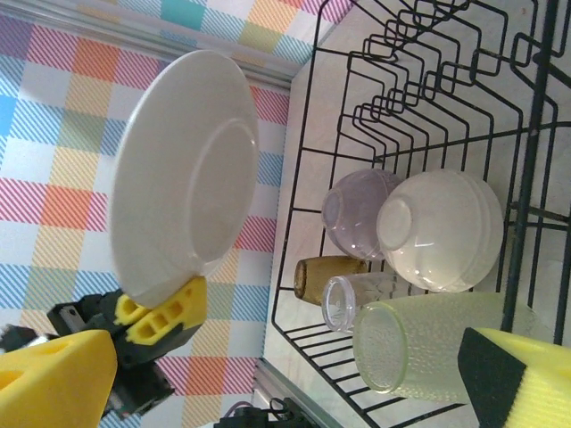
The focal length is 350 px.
- Should the operator aim the camera further right or left to push the pebbled pale yellow-green cup out of the frame sooner?
- Left
- If the pebbled pale yellow-green cup were knocked straight sideways toward the farther of the photo's left and right edges, which edge would it head for, right or left?
- Left
